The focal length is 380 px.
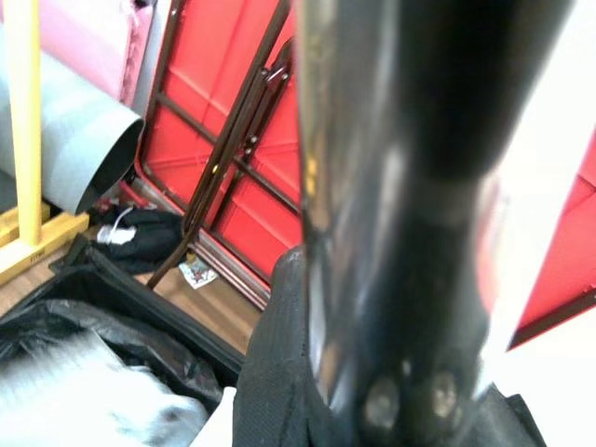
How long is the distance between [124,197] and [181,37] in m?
0.50

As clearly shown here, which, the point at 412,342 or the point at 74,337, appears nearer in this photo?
the point at 412,342

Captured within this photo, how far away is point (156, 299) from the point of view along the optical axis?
605mm

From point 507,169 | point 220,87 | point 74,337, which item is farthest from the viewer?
point 220,87

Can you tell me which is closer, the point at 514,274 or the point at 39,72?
the point at 514,274

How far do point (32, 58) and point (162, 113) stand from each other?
0.27 meters

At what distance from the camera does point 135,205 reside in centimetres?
102.9

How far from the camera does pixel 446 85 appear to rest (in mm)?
54

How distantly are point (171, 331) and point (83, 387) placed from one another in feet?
0.44

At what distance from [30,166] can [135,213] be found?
299 mm

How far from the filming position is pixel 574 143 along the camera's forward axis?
6.2 cm

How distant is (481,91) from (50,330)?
0.64 meters

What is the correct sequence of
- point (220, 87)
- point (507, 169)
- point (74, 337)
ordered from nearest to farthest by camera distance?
point (507, 169) < point (74, 337) < point (220, 87)

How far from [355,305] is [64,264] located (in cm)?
100.6

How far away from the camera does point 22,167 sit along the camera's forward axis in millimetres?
706

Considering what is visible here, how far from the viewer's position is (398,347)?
6.9cm

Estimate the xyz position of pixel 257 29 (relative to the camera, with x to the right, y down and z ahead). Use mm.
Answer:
(-67, -318, 641)

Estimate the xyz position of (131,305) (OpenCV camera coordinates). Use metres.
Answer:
(-0.256, 0.138, 0.588)

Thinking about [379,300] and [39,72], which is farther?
[39,72]

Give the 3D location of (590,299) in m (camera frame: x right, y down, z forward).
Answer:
(0.428, 0.120, 0.549)

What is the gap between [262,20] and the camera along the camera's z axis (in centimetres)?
63.1

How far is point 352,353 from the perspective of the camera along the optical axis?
7.2cm

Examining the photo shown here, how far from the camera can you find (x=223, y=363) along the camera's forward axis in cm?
58.2
